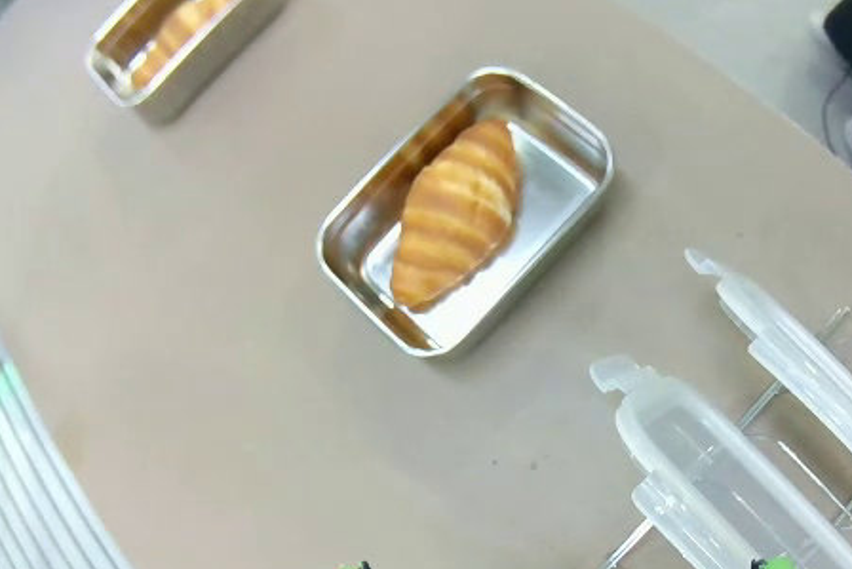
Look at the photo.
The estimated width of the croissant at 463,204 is 2.9 in.
